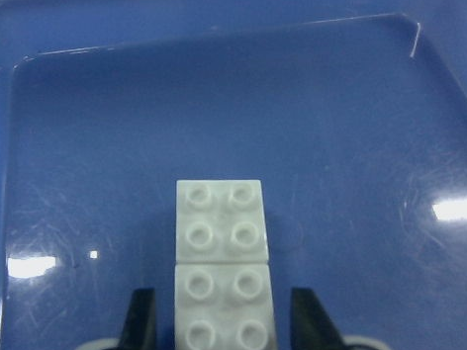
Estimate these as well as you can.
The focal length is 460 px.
Q1. How far should I advance the hand so its fingertips are level with the block at <221, 227>? Report lengths in inches.
A1. 0.4in

Q2. If I want the fingers aimed exactly at the block at <221, 227>, how do I shift them without going forward? Report lengths in inches.
A2. left 0.0in; up 1.1in

